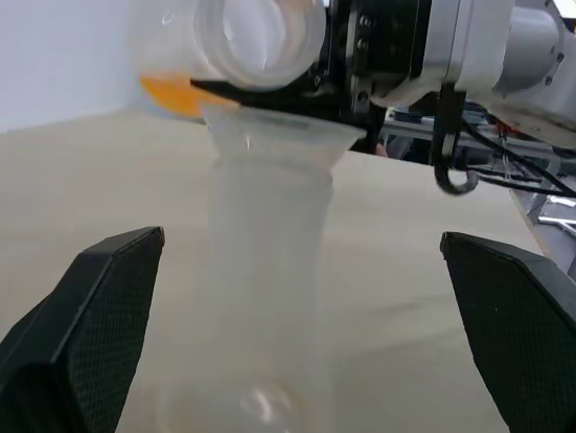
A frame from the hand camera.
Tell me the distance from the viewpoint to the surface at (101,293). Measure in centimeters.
7
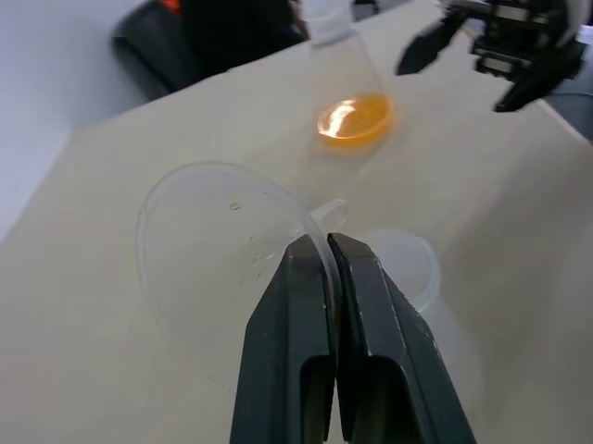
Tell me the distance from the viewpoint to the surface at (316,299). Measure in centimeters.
7
